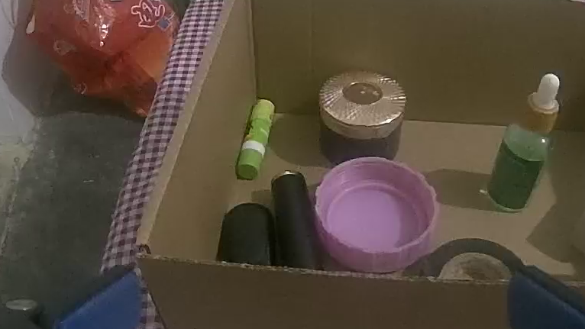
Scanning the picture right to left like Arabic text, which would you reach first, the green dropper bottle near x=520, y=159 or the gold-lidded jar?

the green dropper bottle

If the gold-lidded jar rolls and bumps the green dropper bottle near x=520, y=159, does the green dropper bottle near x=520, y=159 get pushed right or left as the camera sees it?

right

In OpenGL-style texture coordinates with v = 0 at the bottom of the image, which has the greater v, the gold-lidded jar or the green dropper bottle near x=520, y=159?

the gold-lidded jar

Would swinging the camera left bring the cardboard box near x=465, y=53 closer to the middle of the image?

no

